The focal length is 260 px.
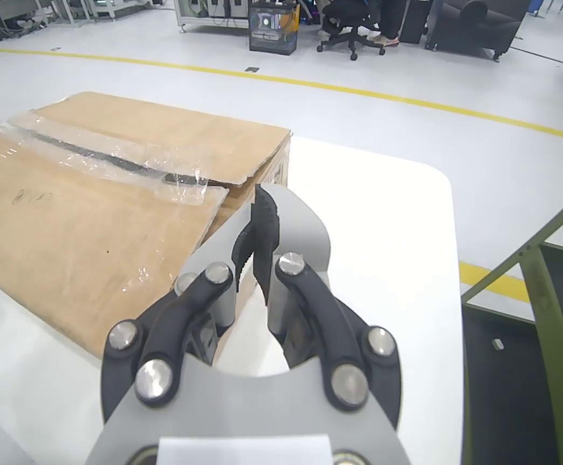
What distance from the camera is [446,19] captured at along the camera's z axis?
2.500 meters

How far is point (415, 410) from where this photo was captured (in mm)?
268

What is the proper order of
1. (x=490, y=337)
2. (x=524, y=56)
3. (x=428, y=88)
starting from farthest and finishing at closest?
(x=524, y=56) > (x=428, y=88) > (x=490, y=337)

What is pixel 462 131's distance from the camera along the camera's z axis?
1745 millimetres

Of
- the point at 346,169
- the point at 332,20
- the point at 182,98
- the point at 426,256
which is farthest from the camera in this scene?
the point at 332,20

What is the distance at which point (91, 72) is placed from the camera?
2.109m

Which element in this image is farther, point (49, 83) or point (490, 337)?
point (49, 83)

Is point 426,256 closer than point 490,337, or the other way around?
point 426,256

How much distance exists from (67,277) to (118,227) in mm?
44

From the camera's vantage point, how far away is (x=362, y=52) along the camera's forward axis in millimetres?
2575

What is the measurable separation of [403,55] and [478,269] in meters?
2.503

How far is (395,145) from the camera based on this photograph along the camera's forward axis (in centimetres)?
160.4

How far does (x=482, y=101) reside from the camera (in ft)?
6.667

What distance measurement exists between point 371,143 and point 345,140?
16.1cm

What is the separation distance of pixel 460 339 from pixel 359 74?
249.5 cm

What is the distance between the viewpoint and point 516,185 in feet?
4.737

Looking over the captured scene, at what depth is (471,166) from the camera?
152.3cm

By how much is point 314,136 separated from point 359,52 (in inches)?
67.62

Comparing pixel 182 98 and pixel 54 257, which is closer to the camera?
pixel 54 257

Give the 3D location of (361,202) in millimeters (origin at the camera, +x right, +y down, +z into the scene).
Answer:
(127, -48, 431)

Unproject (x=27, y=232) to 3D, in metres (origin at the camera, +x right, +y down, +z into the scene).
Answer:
(-0.193, 0.002, 0.174)

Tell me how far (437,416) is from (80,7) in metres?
5.681

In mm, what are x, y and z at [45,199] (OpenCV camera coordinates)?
(-196, -26, 190)
